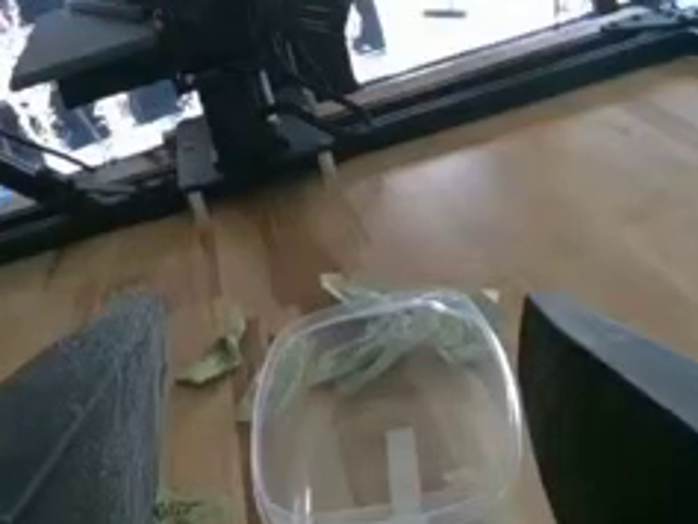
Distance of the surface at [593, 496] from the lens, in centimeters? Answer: About 9.3 centimeters.
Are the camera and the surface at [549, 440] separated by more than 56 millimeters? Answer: Yep.
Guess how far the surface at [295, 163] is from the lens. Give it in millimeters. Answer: About 744 millimeters.
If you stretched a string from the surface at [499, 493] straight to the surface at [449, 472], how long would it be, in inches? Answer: About 1.2 inches.
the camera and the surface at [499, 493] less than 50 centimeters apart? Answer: Yep.
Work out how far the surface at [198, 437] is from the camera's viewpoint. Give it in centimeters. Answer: About 45.4 centimeters.
